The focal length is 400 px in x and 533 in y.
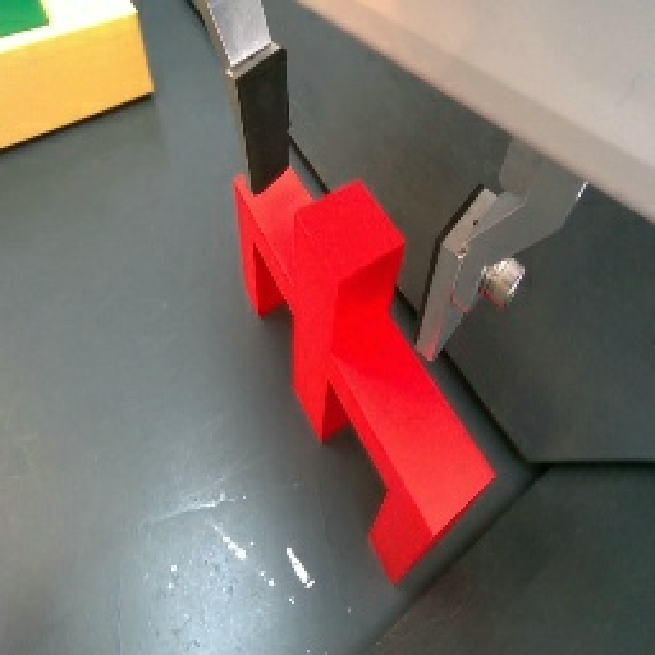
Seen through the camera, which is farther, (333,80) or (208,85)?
(208,85)

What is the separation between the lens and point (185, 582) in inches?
7.19

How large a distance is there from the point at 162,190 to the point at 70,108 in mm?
100

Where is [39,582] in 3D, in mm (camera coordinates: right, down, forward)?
(-127, 87, 179)

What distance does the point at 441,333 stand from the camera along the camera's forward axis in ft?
0.448

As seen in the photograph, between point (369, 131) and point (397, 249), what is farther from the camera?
point (369, 131)

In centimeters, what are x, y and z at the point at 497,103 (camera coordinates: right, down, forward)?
(3.0, -2.9, 6.7)

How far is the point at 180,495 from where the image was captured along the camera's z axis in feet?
0.656

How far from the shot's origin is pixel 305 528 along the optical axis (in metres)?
0.197

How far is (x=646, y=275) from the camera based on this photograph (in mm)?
183

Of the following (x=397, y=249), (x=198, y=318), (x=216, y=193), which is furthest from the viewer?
(x=216, y=193)

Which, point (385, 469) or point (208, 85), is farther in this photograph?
point (208, 85)

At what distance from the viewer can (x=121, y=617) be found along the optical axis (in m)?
0.175

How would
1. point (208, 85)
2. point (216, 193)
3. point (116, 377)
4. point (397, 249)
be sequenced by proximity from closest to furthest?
1. point (397, 249)
2. point (116, 377)
3. point (216, 193)
4. point (208, 85)

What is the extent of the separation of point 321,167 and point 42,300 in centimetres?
19.8

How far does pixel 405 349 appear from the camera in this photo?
0.165m

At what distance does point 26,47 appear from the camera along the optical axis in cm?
28.0

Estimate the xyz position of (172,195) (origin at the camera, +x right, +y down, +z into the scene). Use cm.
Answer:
(-10.9, -7.3, 29.5)

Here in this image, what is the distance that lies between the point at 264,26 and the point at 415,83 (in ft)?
0.453

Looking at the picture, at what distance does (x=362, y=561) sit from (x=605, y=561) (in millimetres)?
101

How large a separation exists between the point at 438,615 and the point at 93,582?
15.4 cm

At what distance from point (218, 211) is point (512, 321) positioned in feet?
0.666

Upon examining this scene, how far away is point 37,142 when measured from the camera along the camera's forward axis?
31.3cm
